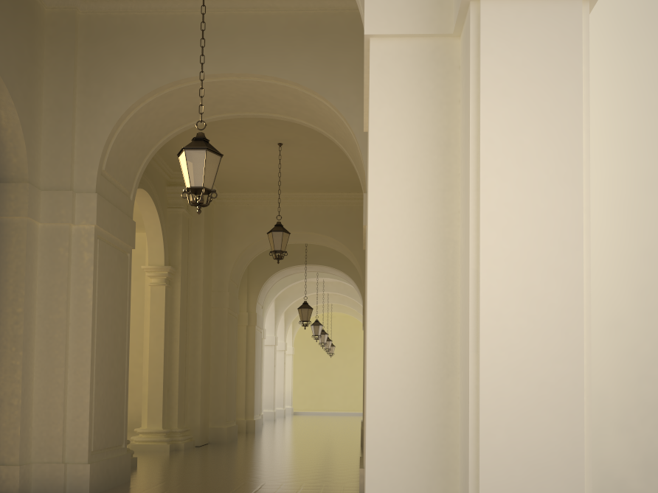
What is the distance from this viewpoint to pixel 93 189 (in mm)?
8928

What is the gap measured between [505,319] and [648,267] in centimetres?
245

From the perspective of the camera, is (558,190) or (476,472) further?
(558,190)

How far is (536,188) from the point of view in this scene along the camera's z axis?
141 inches

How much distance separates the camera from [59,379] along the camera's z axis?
8.28 m

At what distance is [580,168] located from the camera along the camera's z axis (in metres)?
3.59

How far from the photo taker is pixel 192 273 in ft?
53.6

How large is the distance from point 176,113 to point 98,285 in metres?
2.84

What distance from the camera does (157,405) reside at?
14523 millimetres

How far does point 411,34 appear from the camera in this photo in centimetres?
420

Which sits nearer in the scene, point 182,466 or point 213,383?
point 182,466

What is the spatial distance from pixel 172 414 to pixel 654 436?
11946mm

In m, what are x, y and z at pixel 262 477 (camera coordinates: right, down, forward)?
(-1.07, 3.67, 9.90)

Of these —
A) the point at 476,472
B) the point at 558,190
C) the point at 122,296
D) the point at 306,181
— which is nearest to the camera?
the point at 476,472

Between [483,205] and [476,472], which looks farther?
[483,205]

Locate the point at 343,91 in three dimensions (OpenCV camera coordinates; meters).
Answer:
(0.19, -2.02, 9.04)

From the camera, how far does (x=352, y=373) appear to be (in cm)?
4270

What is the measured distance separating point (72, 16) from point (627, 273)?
783 cm

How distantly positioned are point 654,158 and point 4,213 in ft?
24.3

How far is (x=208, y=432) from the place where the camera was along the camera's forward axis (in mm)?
16296

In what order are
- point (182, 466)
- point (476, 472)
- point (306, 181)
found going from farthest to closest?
point (306, 181) > point (182, 466) > point (476, 472)

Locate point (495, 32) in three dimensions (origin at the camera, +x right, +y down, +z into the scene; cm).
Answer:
(91, -115, 378)

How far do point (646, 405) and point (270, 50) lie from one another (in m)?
6.59
